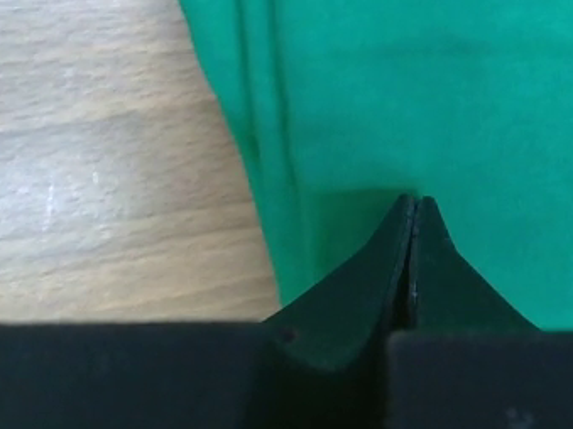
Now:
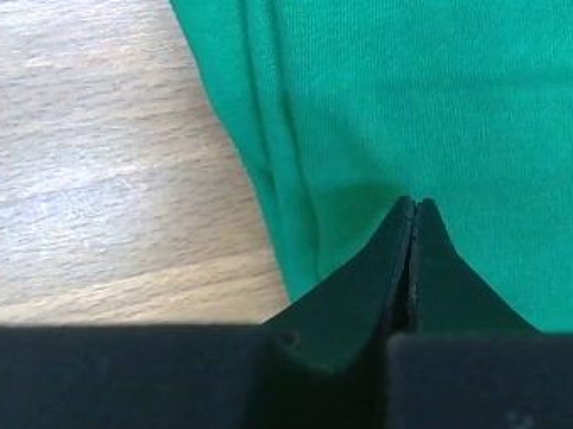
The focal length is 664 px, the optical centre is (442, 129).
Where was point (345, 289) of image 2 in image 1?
on the gripper
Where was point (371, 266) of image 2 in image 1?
on the gripper
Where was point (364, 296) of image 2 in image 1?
on the gripper
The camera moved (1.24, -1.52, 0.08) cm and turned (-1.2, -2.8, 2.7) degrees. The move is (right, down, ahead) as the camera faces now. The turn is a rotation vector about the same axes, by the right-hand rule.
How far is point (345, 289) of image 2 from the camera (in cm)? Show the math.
In image 1: it moves with the camera, so can't triangulate
Depth ≈ 9.2 cm
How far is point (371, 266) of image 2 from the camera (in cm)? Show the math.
In image 1: it moves with the camera, so can't triangulate
Depth ≈ 10.2 cm
